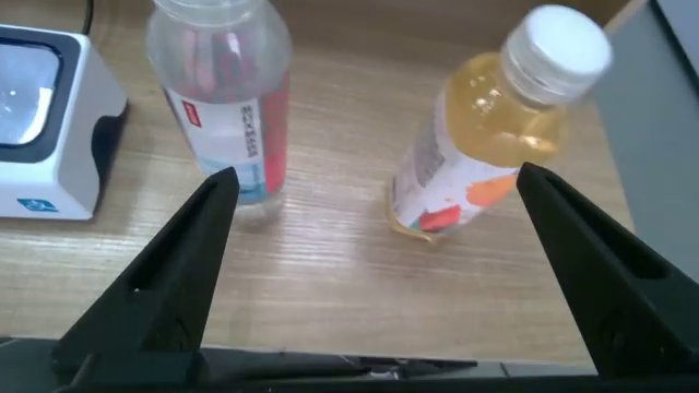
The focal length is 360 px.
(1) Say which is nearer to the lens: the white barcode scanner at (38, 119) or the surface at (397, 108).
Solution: The white barcode scanner at (38, 119)
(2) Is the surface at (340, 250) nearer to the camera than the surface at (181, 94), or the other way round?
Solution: The surface at (181, 94)
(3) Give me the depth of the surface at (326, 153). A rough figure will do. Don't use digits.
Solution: Thirty-one centimetres
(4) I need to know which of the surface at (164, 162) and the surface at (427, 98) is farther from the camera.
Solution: The surface at (427, 98)
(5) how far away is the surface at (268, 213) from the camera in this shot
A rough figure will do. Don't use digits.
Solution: Twenty-eight centimetres
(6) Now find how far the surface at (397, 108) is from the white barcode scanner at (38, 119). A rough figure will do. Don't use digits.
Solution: Twenty-seven centimetres
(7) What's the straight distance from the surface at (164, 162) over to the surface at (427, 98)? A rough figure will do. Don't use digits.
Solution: Twenty-five centimetres
